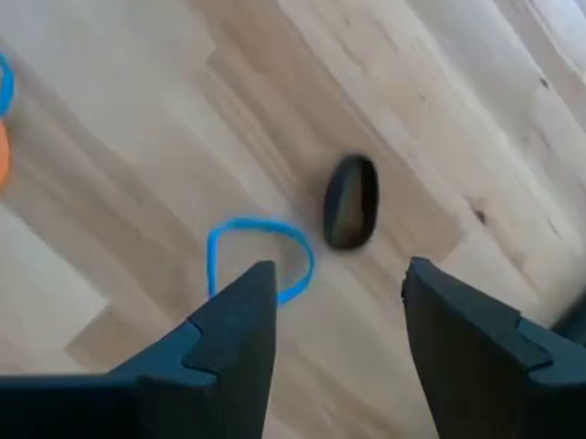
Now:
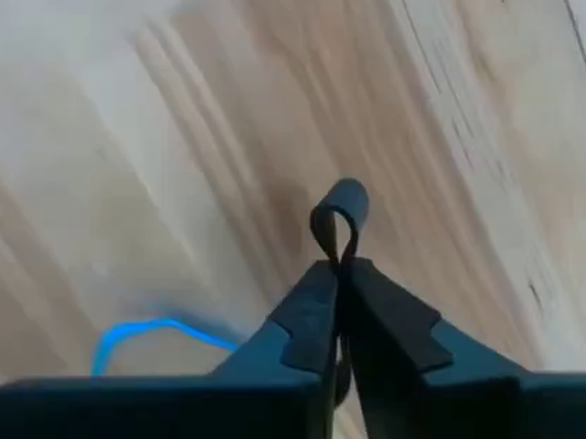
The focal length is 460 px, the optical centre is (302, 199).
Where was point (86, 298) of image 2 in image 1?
[189, 221]
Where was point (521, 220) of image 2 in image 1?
[392, 122]
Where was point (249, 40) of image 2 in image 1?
[248, 65]
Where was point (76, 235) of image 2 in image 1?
[178, 185]
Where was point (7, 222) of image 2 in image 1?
[138, 188]
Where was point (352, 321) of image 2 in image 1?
on the gripper
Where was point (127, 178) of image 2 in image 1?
[201, 147]
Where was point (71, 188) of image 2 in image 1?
[171, 159]
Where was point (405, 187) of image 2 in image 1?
[336, 118]
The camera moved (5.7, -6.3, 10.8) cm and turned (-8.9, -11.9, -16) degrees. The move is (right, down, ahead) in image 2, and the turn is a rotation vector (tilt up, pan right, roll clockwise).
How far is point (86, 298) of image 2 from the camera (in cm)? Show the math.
Same point in image 1: (189, 221)
Lens distortion: small
With the camera's turn undone = (189, 221) rotated by (8.9, 11.9, 16) degrees = (293, 132)
Disparity in x = 293 - 86 = 207 px
Pixels from centre = 293 - 302 = -9 px
Depth = (focal length * move right - pixels from centre * move ahead) / disparity = (460 * 5.7 - (-9) * 10.8) / 207 = (2622 - (-97.2)) / 207 = 2719.2 / 207 = 13.1 cm
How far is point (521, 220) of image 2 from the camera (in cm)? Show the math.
Same point in image 1: (392, 122)
Lens distortion: small
With the camera's turn undone = (392, 122) rotated by (8.9, 11.9, 16) degrees = (532, 84)
Disparity in y = 84 - 220 = -136 px
Pixels from centre = 84 - 199 = -115 px
Depth = (focal length * move down - pixels from centre * move ahead) / disparity = (460 * (-6.3) - (-115) * 10.8) / (-136) = (-2898 - (-1242)) / (-136) = -1656 / (-136) = 12.2 cm
